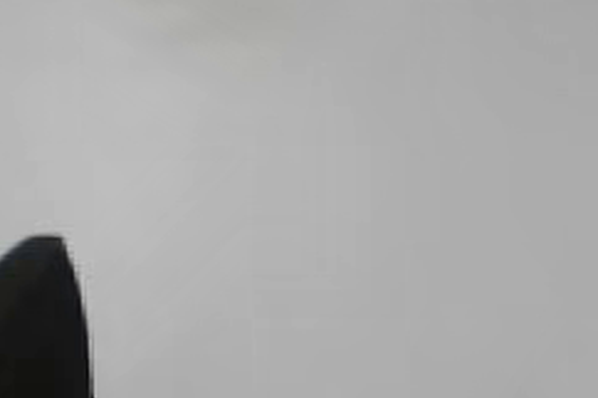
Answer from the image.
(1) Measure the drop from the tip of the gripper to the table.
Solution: I'd estimate 19.9 cm.
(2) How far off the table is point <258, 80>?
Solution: Its height is 0.0 cm.
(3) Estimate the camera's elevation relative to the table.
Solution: It's 32.2 cm up.
